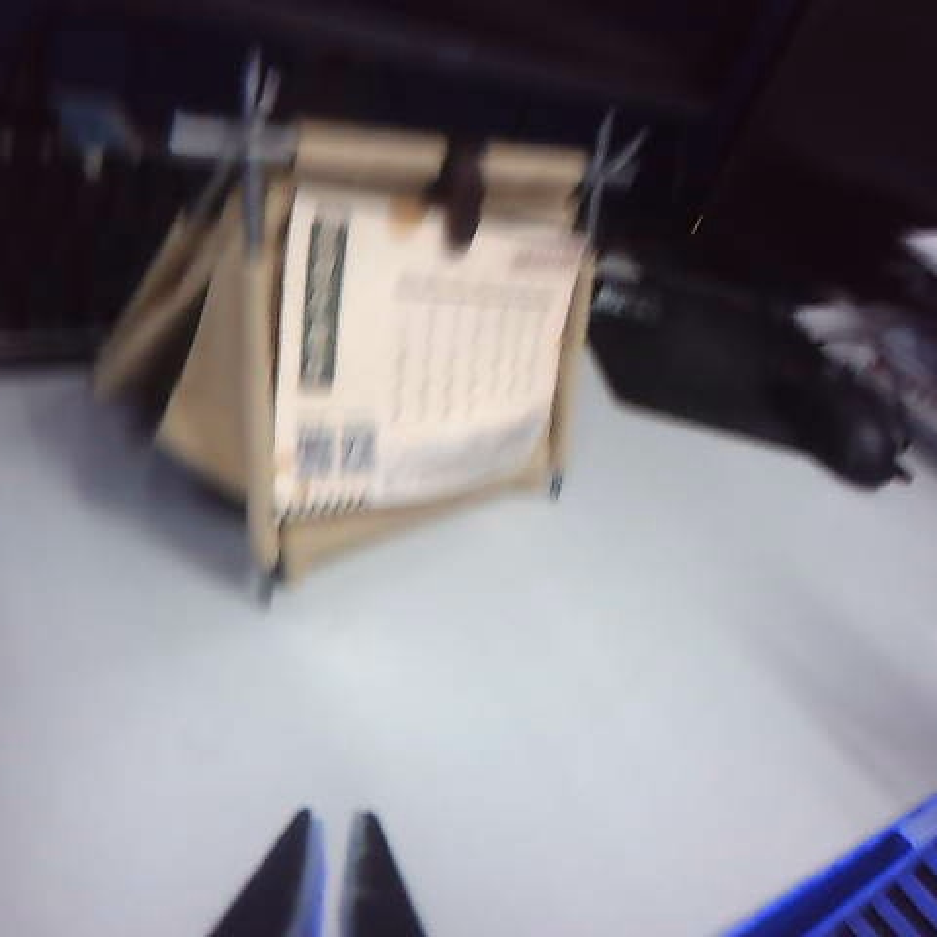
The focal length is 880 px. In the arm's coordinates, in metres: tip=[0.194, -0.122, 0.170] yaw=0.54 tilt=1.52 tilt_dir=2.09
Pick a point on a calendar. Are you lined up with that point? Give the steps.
Calendar: pixel (221, 389)
Going straight down, the gripper lands: below the image
Gap right in the image ≈ -0.044 m
Gap up in the image ≈ 0.219 m
Image right, in the arm's axes = (cos(yaw), sin(yaw)) = (cos(0.54), sin(0.54)) = (0.858, 0.514)
Image up, in the arm's axes = (-sin(yaw), cos(yaw)) = (-0.514, 0.858)
Move = gap right × image right + gap up × image up = -0.044 × (0.858, 0.514) + 0.219 × (-0.514, 0.858) = (-0.150, 0.165) m
New position = tip + move = (0.194, -0.122) + (-0.150, 0.165) = (0.044, 0.043) m
Distance to move = √((-0.150)² + 0.165²) = 0.223 m
Lined up (within 0.02 m)? 0.223 ≥ 0.02, so no
